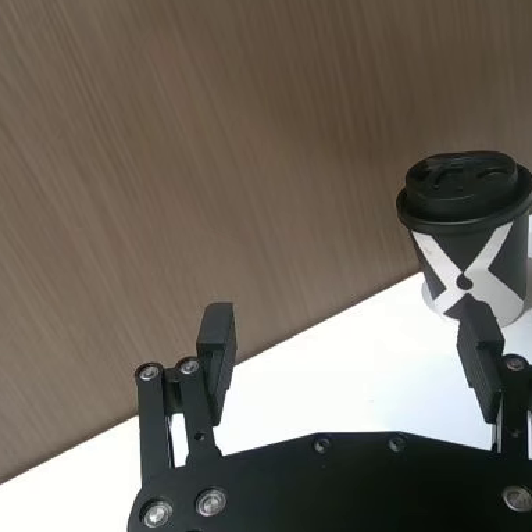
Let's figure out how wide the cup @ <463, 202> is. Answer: Just about 8 cm.
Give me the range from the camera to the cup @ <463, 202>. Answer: Roughly 33 cm.
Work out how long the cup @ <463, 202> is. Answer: I make the cup @ <463, 202> about 11 cm.
